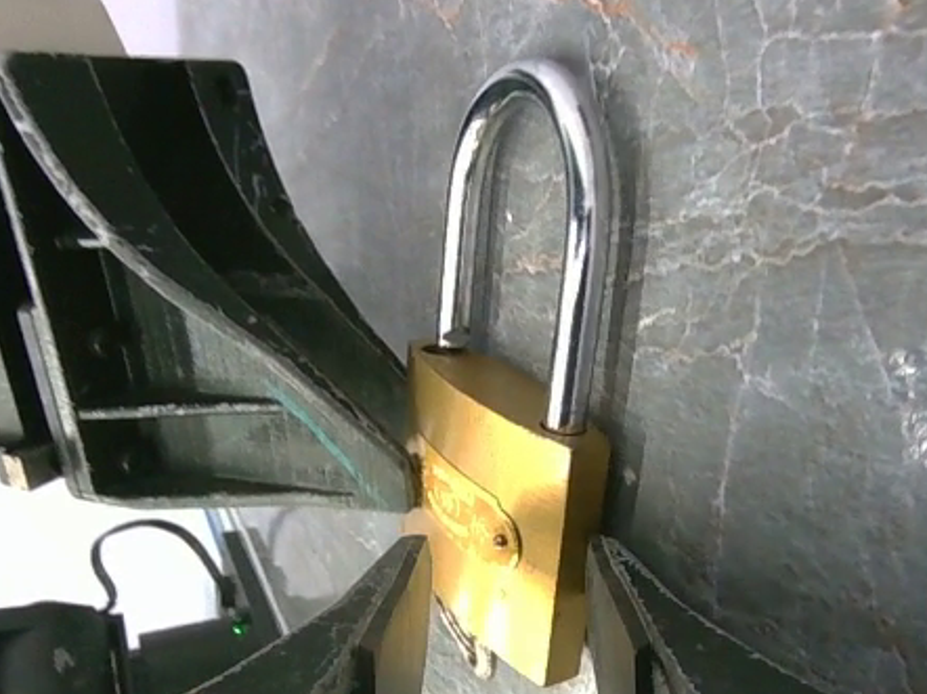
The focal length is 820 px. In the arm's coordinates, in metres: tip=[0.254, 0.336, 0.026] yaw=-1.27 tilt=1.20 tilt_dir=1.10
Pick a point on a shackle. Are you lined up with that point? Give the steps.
Shackle: pixel (542, 82)
Spot straight below the gripper: (522, 554)
Offset right in the image: about -0.002 m
Offset up in the image: about 0.083 m
Image right, in the arm's axes = (cos(yaw), sin(yaw)) = (cos(-1.27), sin(-1.27)) = (0.296, -0.955)
Image up, in the arm's axes = (-sin(yaw), cos(yaw)) = (0.955, 0.296)
Move = offset right * image right + offset up * image up = -0.002 * (0.296, -0.955) + 0.083 * (0.955, 0.296) = (0.079, 0.026) m
New position = tip + move = (0.254, 0.336) + (0.079, 0.026) = (0.333, 0.362) m
Distance to move = sqrt(0.079^2 + 0.026^2) = 0.083 m
Lined up (within 0.02 m)? 0.083 >= 0.02, so no
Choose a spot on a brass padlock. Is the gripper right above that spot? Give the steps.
Brass padlock: pixel (510, 456)
Spot straight below the gripper: (522, 554)
Offset right in the image: about -0.004 m
Offset up in the image: about 0.018 m
Image right, in the arm's axes = (cos(yaw), sin(yaw)) = (cos(-1.27), sin(-1.27)) = (0.296, -0.955)
Image up, in the arm's axes = (-sin(yaw), cos(yaw)) = (0.955, 0.296)
Move = offset right * image right + offset up * image up = -0.004 * (0.296, -0.955) + 0.018 * (0.955, 0.296) = (0.016, 0.009) m
New position = tip + move = (0.254, 0.336) + (0.016, 0.009) = (0.270, 0.345) m
Distance to move = sqrt(0.016^2 + 0.009^2) = 0.018 m
Lined up (within 0.02 m)? 0.018 < 0.02, so yes
